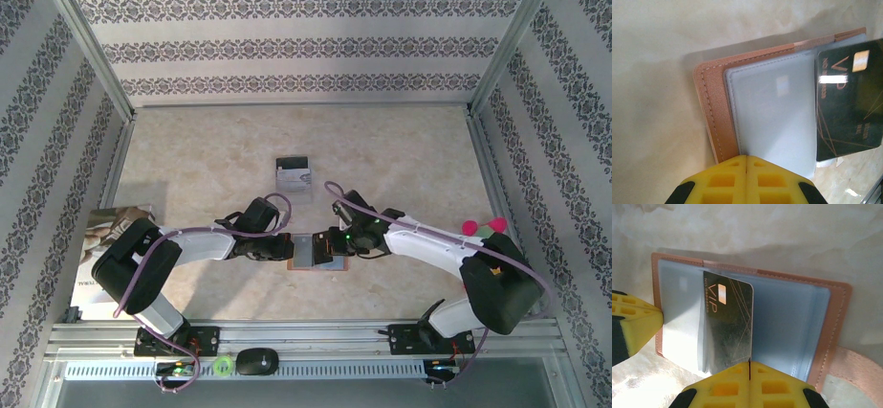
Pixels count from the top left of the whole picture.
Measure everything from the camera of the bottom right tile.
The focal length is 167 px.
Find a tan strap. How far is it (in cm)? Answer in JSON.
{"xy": [862, 367], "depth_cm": 10.6}
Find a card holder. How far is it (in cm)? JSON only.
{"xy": [832, 327], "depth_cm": 10.7}
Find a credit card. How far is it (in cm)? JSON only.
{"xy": [728, 323], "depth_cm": 11.5}
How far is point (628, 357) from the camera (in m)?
0.13
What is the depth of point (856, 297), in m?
0.10
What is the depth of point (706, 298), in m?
0.12
